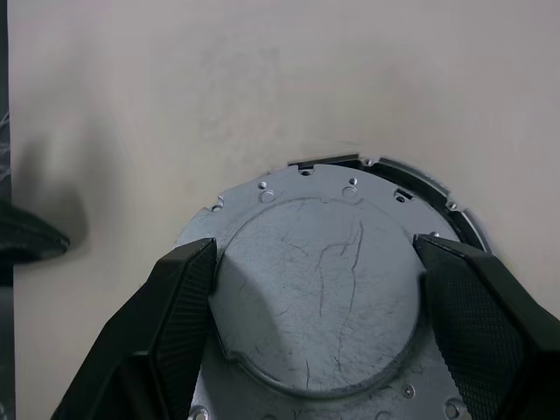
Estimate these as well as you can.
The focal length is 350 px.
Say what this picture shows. A gripper's dark fingers are on either side of a scratched metal disc on a larger round metal part, over a pale surface.
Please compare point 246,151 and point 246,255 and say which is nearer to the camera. point 246,255
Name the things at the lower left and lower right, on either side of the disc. Black gripper fingers
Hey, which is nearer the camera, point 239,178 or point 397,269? point 397,269
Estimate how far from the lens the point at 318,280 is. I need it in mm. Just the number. 92
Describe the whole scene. A scratched, round metal disc sits between two dark gripper fingers, on top of a wider round metal part with small holes around its rim. Both rest on a plain, pale surface. A dark, rounded object pokes in at the left edge and casts a soft shadow.
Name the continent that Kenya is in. Kenya is in Africa.
